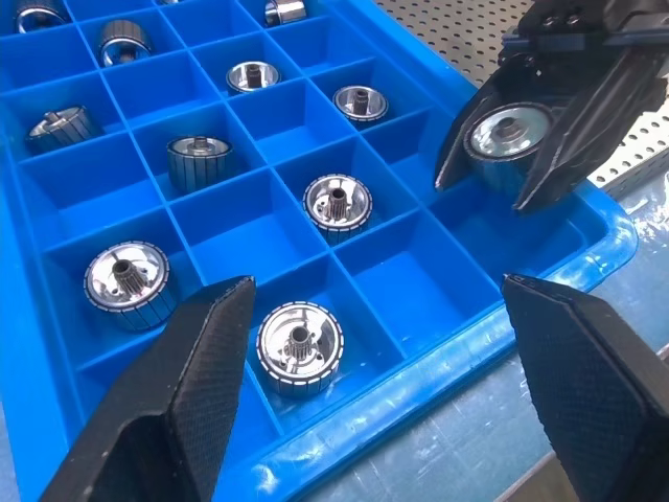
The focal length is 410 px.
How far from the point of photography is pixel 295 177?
0.218 metres

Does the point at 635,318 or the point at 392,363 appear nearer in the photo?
the point at 392,363

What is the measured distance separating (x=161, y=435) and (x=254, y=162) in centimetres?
17.7

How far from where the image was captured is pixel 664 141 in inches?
11.70

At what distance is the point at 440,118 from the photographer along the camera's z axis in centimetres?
23.5

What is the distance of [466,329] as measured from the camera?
0.151 metres

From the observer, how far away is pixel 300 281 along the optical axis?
0.184 m

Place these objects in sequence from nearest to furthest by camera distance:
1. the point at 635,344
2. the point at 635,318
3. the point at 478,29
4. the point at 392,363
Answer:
the point at 635,344 → the point at 392,363 → the point at 635,318 → the point at 478,29

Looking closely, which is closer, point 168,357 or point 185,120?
point 168,357

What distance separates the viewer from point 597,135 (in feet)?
0.496

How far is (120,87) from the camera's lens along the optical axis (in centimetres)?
24.5

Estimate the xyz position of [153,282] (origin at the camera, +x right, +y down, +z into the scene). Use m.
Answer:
(-0.080, 0.013, 0.179)

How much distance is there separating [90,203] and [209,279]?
0.277 ft

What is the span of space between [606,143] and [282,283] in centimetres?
14.1

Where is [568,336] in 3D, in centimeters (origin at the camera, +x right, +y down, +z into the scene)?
(4.3, 1.5, 7.5)

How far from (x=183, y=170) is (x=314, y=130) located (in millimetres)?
88

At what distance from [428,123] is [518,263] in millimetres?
96

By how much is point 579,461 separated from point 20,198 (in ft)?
0.695

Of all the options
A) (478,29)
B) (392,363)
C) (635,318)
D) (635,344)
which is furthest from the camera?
(478,29)

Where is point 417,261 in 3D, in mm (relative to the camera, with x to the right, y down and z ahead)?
(43, 5, 214)

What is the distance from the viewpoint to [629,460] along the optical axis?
0.062m

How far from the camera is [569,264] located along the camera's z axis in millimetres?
167
